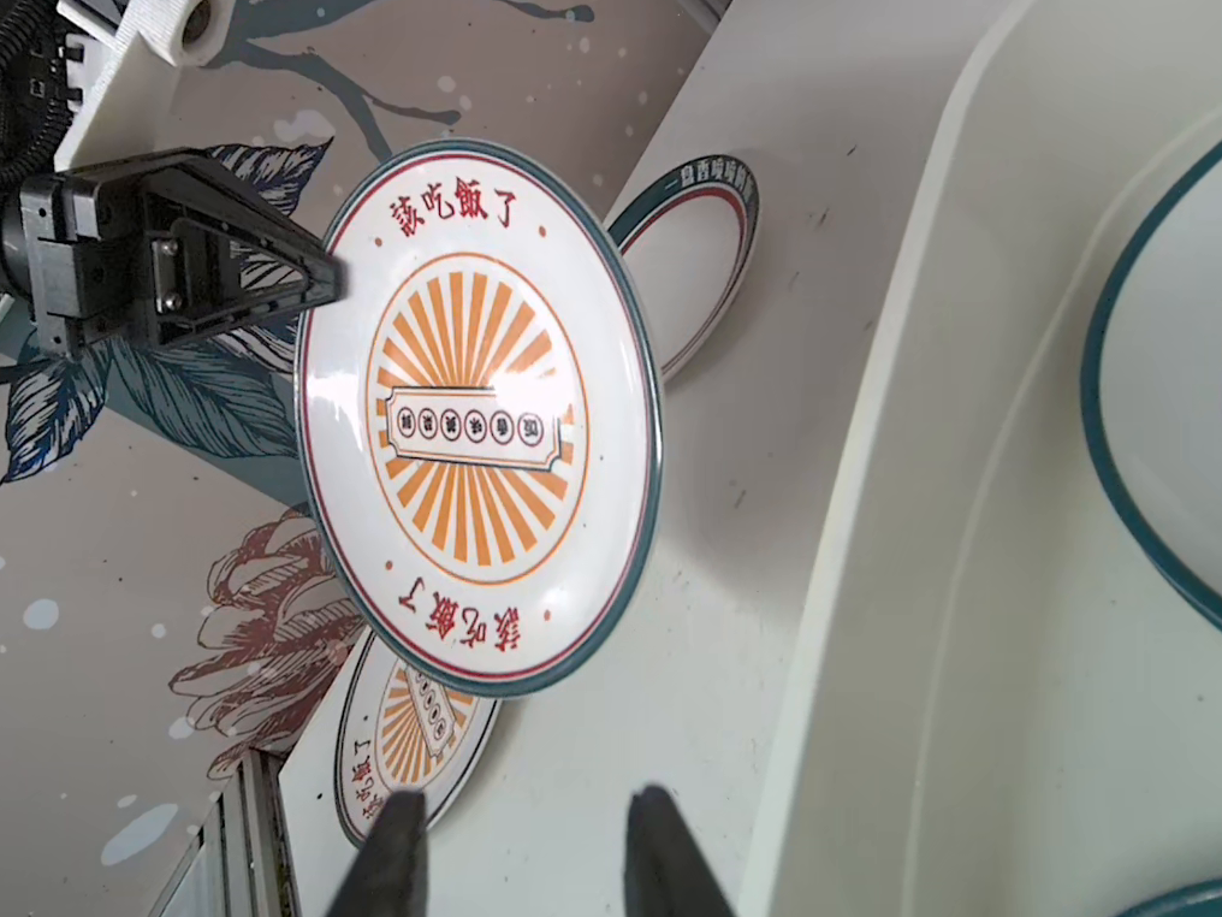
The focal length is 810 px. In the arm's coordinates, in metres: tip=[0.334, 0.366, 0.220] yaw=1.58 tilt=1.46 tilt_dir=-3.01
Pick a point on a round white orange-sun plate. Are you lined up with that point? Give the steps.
Round white orange-sun plate: pixel (475, 371)
Spot straight below the gripper: below the image
Gap right in the image ~ -0.066 m
Gap up in the image ~ 0.184 m
Image right, in the arm's axes = (cos(yaw), sin(yaw)) = (cos(1.58), sin(1.58)) = (-0.009, 1.000)
Image up, in the arm's axes = (-sin(yaw), cos(yaw)) = (-1.000, -0.009)
Move = gap right * image right + gap up * image up = -0.066 * (-0.009, 1.000) + 0.184 * (-1.000, -0.009) = (-0.183, -0.068) m
Goal = tip + move = (0.334, 0.366) + (-0.183, -0.068) = (0.151, 0.298) m
Distance to move = sqrt((-0.183)**2 + (-0.068)**2) = 0.195 m
Lined up (within 0.02 m)? 0.195 >= 0.02, so no
